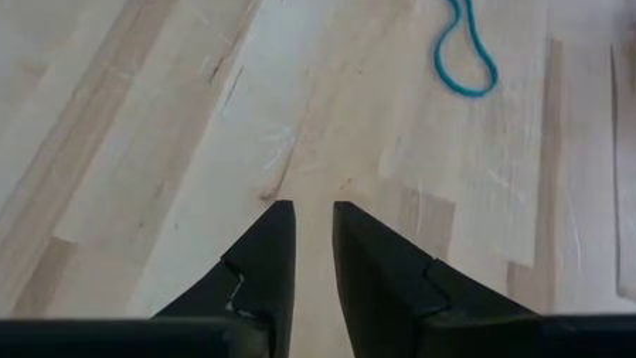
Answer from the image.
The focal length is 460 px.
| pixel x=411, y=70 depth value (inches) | 10.6 |
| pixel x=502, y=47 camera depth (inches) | 11.4 |
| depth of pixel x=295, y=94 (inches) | 9.7 |
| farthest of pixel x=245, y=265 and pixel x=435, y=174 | pixel x=435, y=174 |
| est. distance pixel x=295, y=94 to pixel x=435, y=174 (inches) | 3.4 |
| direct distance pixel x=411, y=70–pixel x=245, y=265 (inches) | 8.7 |
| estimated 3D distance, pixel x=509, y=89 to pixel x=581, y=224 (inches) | 3.3 |
